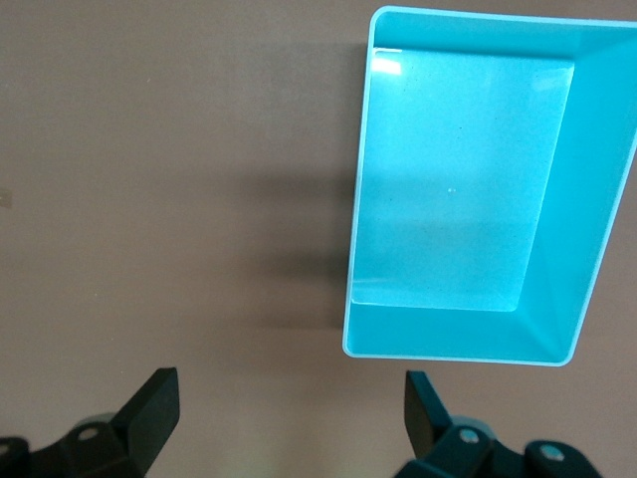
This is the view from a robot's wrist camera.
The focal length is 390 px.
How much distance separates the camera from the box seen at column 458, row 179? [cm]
Approximately 43.9 cm.
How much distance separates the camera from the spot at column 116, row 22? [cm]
Approximately 38.9 cm.
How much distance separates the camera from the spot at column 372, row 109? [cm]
Approximately 41.6 cm.
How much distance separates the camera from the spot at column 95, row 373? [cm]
Approximately 51.6 cm.
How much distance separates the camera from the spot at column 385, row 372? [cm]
Approximately 51.7 cm.
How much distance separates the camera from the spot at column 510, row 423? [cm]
Approximately 54.3 cm.
